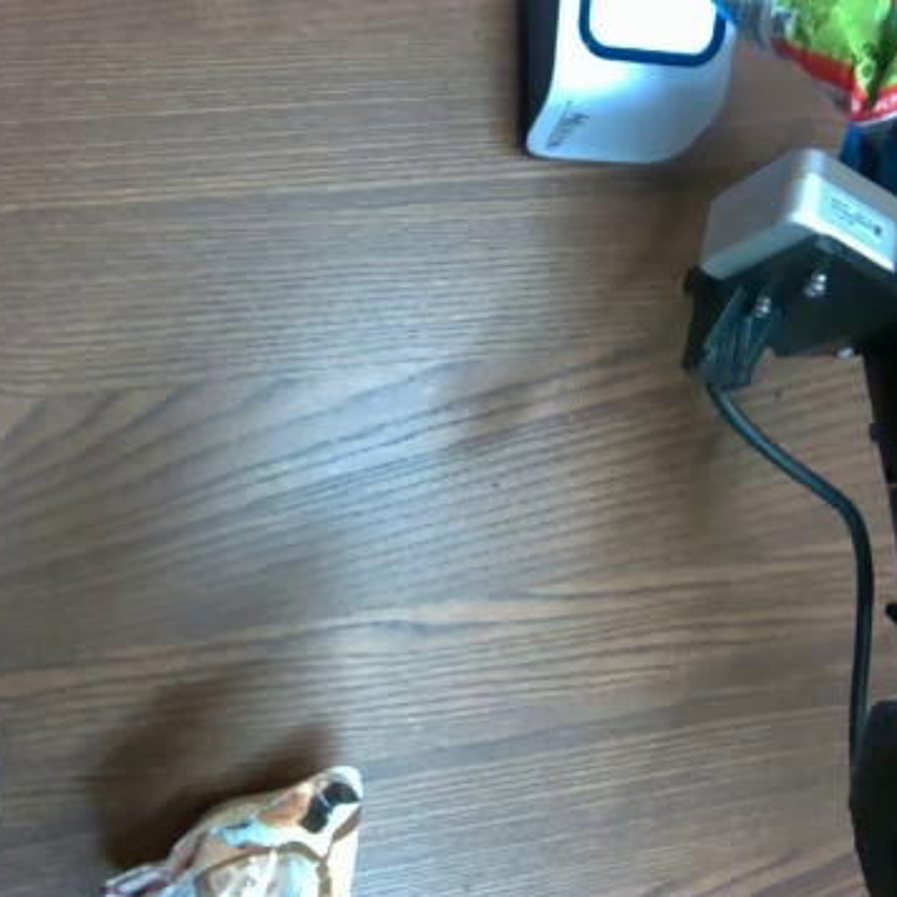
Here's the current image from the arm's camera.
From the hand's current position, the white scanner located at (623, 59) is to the right.
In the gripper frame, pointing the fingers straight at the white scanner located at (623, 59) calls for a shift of 9.7 cm to the right and 7.2 cm up.
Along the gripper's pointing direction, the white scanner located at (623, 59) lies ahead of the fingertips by 34.8 cm.
